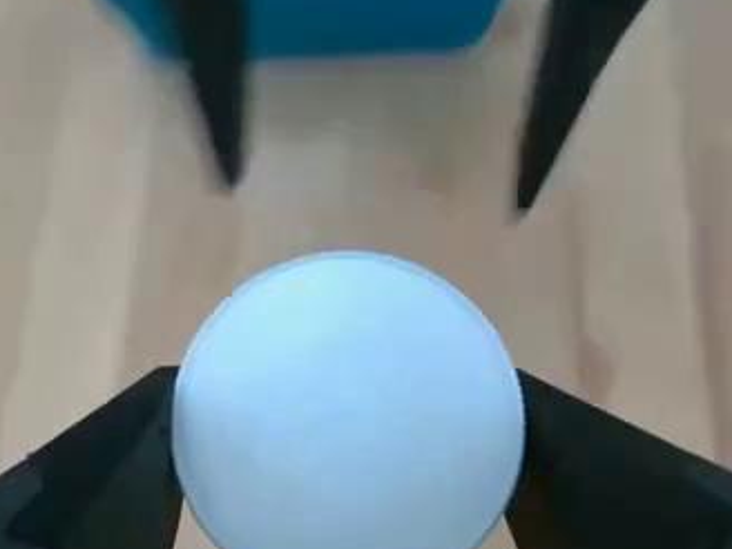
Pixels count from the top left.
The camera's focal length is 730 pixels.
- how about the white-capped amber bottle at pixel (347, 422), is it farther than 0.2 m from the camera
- no
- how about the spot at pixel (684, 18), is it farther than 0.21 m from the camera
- yes
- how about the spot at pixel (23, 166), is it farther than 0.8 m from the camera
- no
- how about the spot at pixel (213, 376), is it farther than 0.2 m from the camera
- no
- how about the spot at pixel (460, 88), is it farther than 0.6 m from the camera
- no
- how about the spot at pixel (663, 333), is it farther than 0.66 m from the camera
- no
